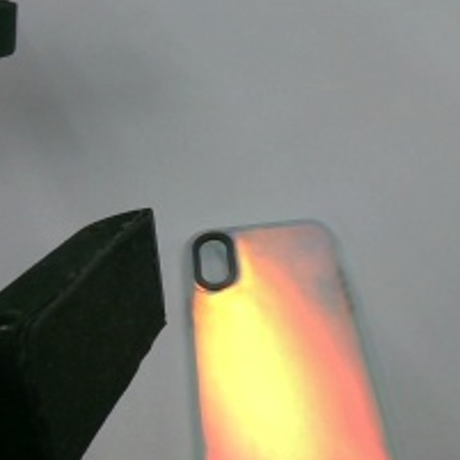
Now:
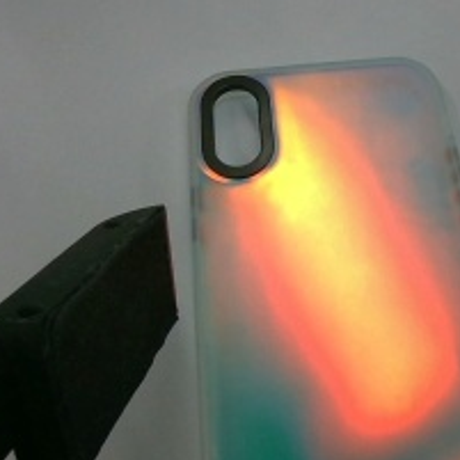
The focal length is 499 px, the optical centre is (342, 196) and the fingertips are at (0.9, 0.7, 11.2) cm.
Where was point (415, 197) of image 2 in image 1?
[319, 298]
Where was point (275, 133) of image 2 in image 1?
[237, 264]
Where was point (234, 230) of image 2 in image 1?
[212, 319]
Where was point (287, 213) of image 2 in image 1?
[244, 309]
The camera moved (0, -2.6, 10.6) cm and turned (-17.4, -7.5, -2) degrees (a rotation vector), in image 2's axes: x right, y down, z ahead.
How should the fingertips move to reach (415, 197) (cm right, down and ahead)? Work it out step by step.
In image 1: (319, 298)
Lens distortion: small
Without the rotation = (319, 298) rotated by (17.4, 7.5, 2) degrees = (384, 145)
Shift in y = 145 - 197 = -52 px
Pixels from centre = 145 - 196 = -51 px
Depth = (focal length * move down - pixels from centre * move ahead) / shift = (499 * (-2.6) - (-51) * 10.6) / (-52) = (-1297.4 - (-540.6)) / (-52) = -756.8 / (-52) = 14.6 cm
Right of the camera = (x - centre x) * depth / focal length = (415 - 342) * 14.6 / 499 = 2.1 cm
Down from the camera = (y - centre y) * depth / focal length = (197 - 196) * 14.6 / 499 = 0.0 cm
From the fingertips = (right, down, depth) - fingertips = (2.1, 0.0, 14.6) - (0.9, 0.7, 11.2) = (1.2, -0.7, 3.4) cm
Between the fingers? no
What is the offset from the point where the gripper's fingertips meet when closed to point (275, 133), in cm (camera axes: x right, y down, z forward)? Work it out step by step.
In image 1: (237, 264)
Lens distortion: small
Without the rotation = (237, 264) rotated by (17.4, 7.5, 2) degrees = (304, 109)
Shift in x = 304 - 275 = 29 px
Pixels from centre = 304 - 342 = -38 px
Depth = (focal length * move right - pixels from centre * move ahead) / shift = (499 * 0 - (-38) * 10.6) / 29 = (0 - (-402.8)) / 29 = 402.8 / 29 = 13.9 cm
Right of the camera = (x - centre x) * depth / focal length = (275 - 342) * 13.9 / 499 = -1.9 cm
Down from the camera = (y - centre y) * depth / focal length = (133 - 196) * 13.9 / 499 = -1.8 cm
From the fingertips = (right, down, depth) - fingertips = (-1.9, -1.8, 13.9) - (0.9, 0.7, 11.2) = (-2.8, -2.5, 2.7) cm
Between the fingers? no
